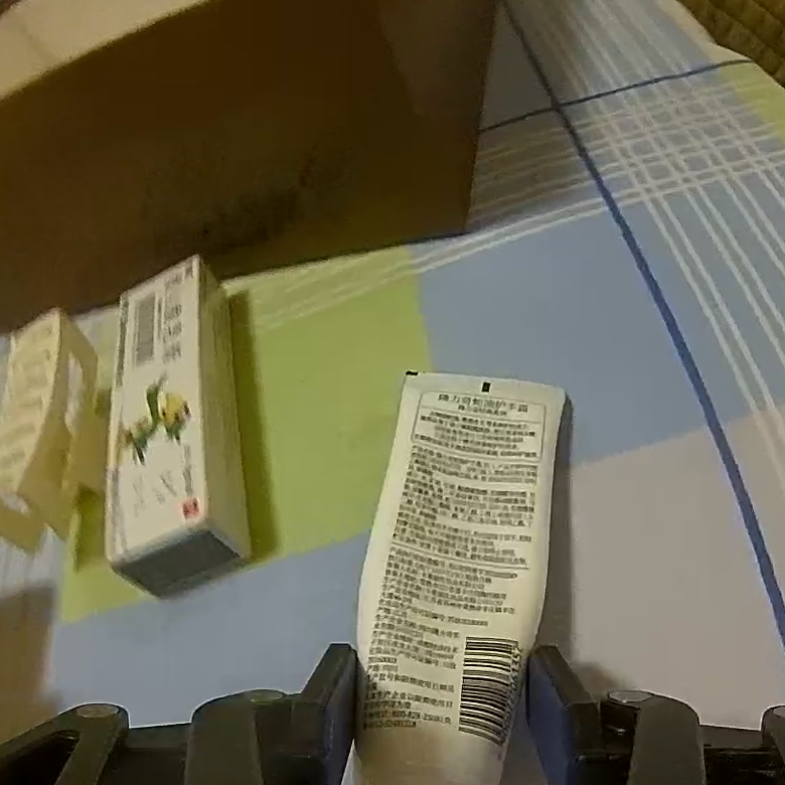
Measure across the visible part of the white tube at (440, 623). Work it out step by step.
True size ≈ 3.7 cm
Edges: (357, 612), (537, 637)
Size in pixels = √((537 - 357)² + (637 - 612)²) = 182 px
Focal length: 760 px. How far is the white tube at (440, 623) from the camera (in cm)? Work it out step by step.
Distance from the camera = focal length · true size / size in pixels = 760 · 3.7 / 182 = 15.5 cm
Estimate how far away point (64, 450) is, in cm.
24.2
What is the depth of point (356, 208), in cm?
26.1
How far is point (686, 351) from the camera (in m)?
0.213
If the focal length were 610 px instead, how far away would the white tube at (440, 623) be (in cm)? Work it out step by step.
Distance from the camera = focal length · true size / size in pixels = 610 · 3.7 / 182 = 12.4 cm
